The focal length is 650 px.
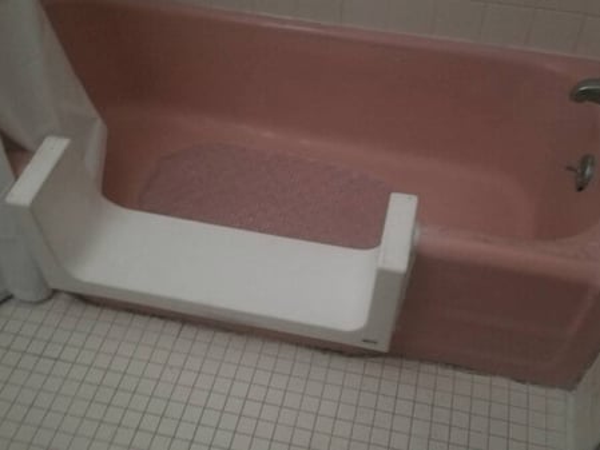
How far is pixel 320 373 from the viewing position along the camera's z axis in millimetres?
1366

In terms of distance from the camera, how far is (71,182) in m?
1.21

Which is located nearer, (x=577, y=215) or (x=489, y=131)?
(x=577, y=215)

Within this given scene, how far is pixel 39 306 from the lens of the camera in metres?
1.46

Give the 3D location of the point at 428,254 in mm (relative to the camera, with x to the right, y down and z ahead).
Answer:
(224, 51, 1123)

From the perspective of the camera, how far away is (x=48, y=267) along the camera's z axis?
1226mm

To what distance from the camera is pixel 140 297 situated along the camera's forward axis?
1219 mm

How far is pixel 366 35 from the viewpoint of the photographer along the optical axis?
1.55m

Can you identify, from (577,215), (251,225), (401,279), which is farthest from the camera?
(251,225)

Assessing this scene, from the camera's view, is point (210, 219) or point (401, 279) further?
point (210, 219)

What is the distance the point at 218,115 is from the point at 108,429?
877mm

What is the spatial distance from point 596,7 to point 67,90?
3.73 feet

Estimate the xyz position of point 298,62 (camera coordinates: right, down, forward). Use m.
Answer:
(0.00, -0.41, 1.62)

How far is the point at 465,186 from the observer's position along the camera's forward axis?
5.44 feet

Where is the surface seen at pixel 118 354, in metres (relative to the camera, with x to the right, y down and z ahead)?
(-0.39, 0.28, 1.39)

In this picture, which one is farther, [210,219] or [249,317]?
[210,219]

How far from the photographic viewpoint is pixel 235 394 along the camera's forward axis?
1.33 meters

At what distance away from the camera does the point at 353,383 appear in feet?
4.44

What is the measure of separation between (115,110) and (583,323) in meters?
1.30

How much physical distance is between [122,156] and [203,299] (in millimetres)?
678

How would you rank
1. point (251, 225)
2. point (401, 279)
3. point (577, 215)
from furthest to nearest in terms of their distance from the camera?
point (251, 225) > point (577, 215) > point (401, 279)

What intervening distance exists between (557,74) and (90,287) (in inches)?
43.9

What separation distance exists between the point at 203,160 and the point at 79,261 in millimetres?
554
